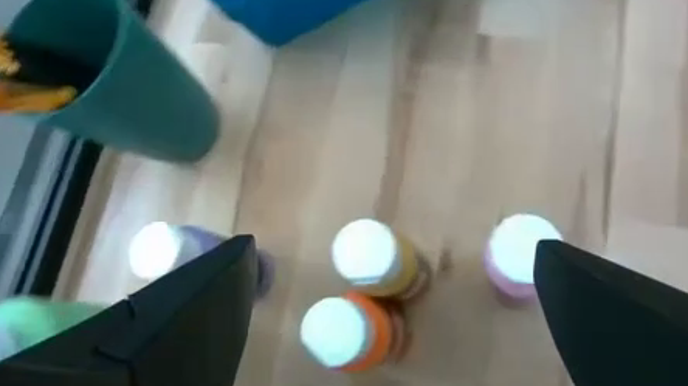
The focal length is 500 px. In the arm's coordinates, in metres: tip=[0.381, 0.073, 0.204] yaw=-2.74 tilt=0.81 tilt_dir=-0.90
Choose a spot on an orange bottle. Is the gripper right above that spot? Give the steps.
Orange bottle: pixel (352, 329)
Spot straight below the gripper: (464, 341)
Offset right in the image ≈ -0.037 m
Offset up in the image ≈ -0.004 m
Image right, in the arm's axes = (cos(yaw), sin(yaw)) = (cos(-2.74), sin(-2.74)) = (-0.920, -0.391)
Image up, in the arm's axes = (-sin(yaw), cos(yaw)) = (0.391, -0.920)
Move = offset right × image right + offset up × image up = -0.037 × (-0.920, -0.391) + (-0.004) × (0.391, -0.920) = (0.032, 0.018) m
New position = tip + move = (0.381, 0.073) + (0.032, 0.018) = (0.413, 0.091) m
Distance to move = √(0.032² + 0.018²) = 0.037 m
Lined up (within 0.02 m)? 0.037 ≥ 0.02, so no
